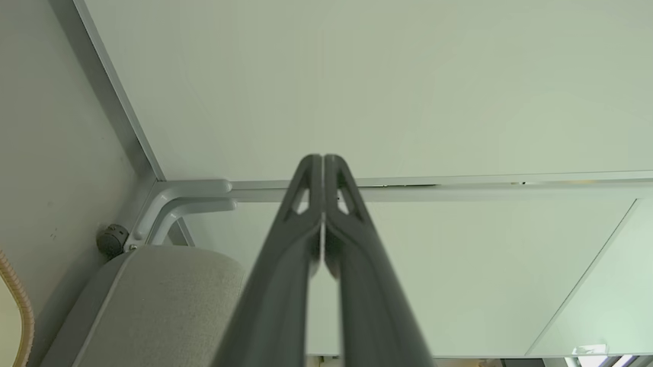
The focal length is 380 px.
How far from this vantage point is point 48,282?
624mm

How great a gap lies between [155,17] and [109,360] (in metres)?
0.544

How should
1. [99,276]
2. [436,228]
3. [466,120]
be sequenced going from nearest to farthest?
[99,276] < [466,120] < [436,228]

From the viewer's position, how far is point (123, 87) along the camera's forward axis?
2.295 ft

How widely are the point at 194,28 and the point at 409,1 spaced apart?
36.4 cm

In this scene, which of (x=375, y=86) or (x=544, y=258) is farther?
(x=544, y=258)

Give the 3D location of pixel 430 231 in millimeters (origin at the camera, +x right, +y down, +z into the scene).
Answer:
(271, 123, 1009)

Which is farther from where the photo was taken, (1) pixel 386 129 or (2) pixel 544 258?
(2) pixel 544 258

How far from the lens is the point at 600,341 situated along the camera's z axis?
4.856 ft

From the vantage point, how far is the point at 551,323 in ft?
4.519

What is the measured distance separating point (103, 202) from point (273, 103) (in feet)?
1.362

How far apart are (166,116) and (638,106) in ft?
3.056

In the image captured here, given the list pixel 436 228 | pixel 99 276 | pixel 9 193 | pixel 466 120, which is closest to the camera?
pixel 9 193

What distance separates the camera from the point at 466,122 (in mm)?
756

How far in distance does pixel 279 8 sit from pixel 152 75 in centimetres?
28.1

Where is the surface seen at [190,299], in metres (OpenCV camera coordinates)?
(-0.221, 0.189, 0.618)

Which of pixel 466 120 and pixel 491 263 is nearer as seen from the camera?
pixel 466 120

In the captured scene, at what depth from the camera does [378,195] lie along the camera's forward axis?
91.5 cm

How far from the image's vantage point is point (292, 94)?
71.2cm

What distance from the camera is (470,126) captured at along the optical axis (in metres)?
0.762

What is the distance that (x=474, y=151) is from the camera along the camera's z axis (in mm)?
811

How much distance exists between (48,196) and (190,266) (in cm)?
27.2

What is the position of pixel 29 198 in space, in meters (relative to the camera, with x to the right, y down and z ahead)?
(-0.480, 0.026, 0.580)
